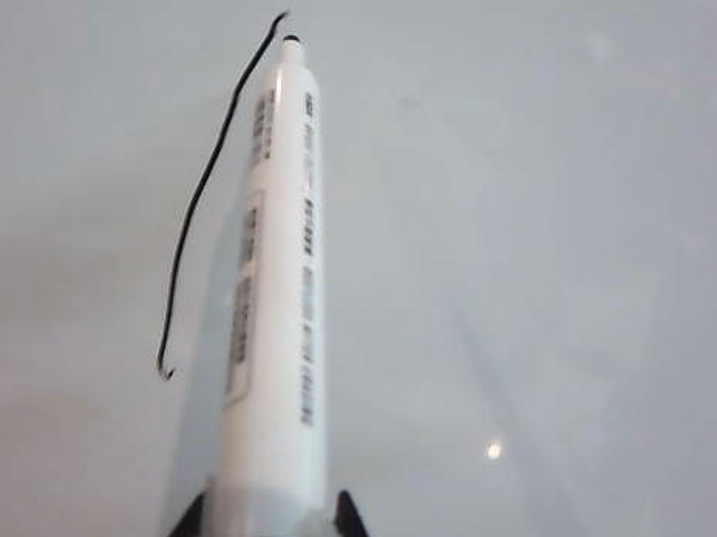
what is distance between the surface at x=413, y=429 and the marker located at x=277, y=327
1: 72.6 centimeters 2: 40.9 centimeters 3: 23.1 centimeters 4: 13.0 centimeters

4

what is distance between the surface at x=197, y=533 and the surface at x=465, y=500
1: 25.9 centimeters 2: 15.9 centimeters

2

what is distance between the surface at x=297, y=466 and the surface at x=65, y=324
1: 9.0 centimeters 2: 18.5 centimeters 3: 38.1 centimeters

2

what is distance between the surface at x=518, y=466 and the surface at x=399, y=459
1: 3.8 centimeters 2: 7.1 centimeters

1

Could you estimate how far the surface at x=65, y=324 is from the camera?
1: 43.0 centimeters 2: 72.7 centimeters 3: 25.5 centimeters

3

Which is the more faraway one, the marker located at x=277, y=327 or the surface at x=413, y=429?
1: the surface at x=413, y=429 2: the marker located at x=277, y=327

1

